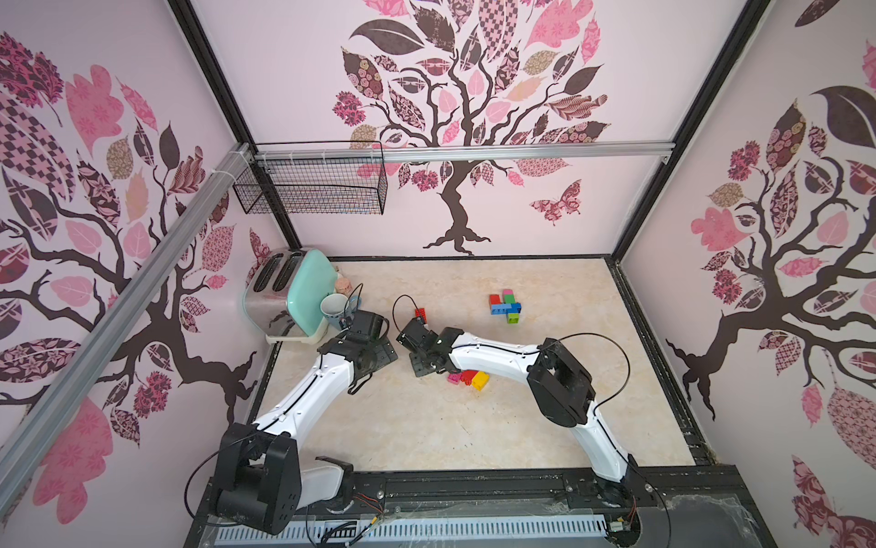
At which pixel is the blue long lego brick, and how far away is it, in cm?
(506, 308), 105.7 cm
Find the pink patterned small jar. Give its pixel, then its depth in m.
(342, 286), 1.010 m
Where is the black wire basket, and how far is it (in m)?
(350, 178), 0.960 m
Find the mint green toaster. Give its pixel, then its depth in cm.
(283, 293), 89.4 cm
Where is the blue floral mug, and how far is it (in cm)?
(337, 306), 100.6 cm
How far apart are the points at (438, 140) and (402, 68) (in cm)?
20.0
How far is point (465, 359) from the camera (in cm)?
63.9
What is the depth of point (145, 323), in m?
0.62
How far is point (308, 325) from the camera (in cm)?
94.3
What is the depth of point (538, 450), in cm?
81.8
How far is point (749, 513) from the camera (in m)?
0.73
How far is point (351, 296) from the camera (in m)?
1.01
